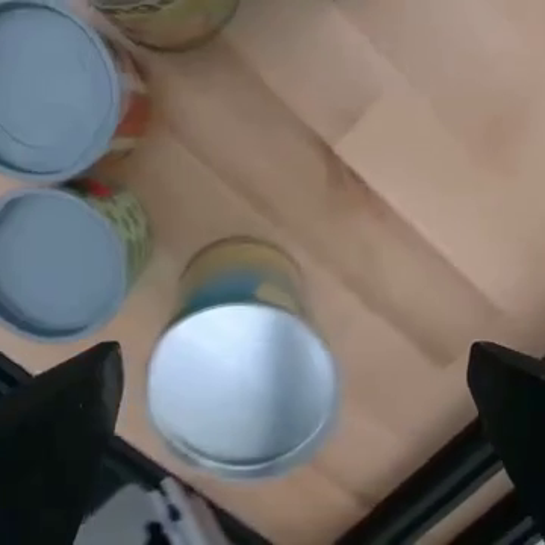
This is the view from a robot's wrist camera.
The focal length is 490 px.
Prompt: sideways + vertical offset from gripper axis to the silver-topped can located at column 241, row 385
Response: 1.6 cm left / 3.7 cm down

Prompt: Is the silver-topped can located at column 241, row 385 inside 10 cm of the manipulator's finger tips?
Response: yes

